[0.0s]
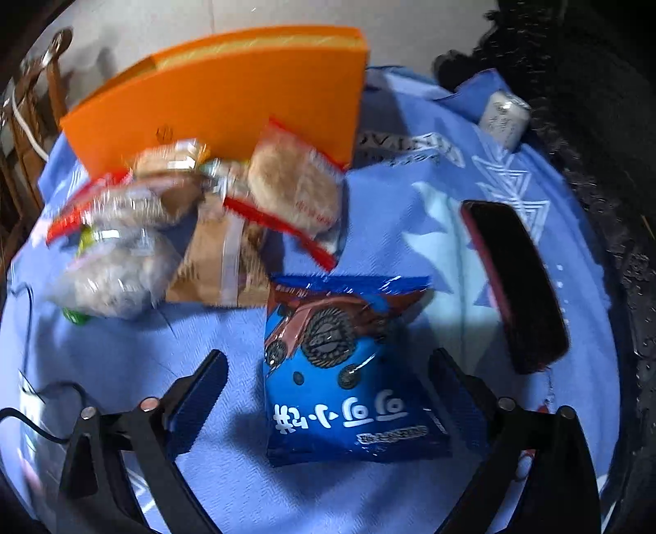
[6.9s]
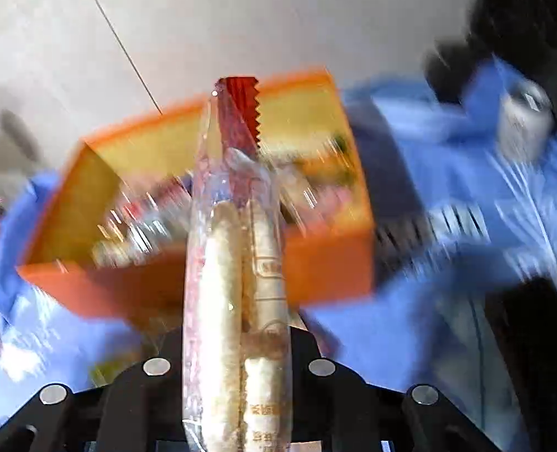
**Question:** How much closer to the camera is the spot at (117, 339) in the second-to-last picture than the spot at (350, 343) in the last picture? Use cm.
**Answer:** 14.5 cm

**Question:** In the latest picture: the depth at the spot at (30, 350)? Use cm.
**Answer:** 35.2 cm

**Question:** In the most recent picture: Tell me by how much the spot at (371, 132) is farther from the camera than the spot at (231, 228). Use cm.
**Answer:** 34.1 cm

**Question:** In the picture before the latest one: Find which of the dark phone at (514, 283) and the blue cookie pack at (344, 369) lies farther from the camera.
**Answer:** The dark phone

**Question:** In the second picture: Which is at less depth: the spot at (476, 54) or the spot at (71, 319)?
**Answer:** The spot at (476, 54)

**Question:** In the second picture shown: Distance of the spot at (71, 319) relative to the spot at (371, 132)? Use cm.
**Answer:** 46.0 cm

